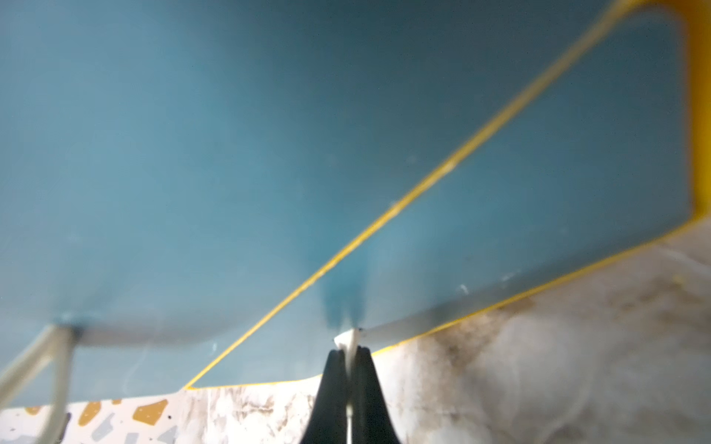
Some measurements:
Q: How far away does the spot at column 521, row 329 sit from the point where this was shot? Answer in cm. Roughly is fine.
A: 8 cm
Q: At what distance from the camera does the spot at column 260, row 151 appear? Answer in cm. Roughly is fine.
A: 4 cm
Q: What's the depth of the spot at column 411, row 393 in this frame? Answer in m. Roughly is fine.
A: 0.11 m
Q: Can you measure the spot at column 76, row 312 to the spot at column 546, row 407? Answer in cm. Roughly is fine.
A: 12 cm
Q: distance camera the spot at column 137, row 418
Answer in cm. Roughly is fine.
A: 50 cm
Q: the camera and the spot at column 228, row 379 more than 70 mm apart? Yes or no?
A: yes
